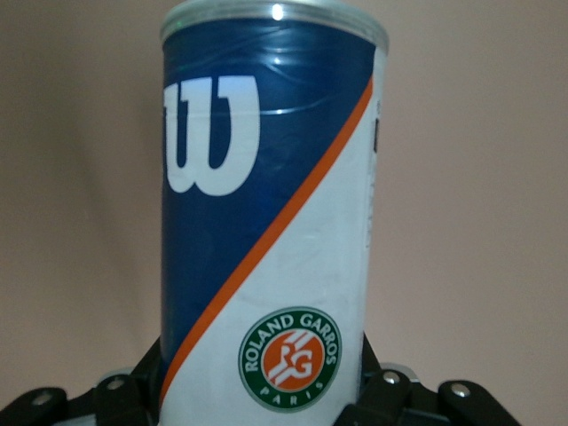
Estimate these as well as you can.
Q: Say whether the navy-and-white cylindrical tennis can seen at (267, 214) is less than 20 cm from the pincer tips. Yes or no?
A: yes
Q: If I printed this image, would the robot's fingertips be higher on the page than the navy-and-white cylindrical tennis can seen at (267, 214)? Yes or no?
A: no
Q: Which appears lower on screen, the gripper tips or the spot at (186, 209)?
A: the gripper tips
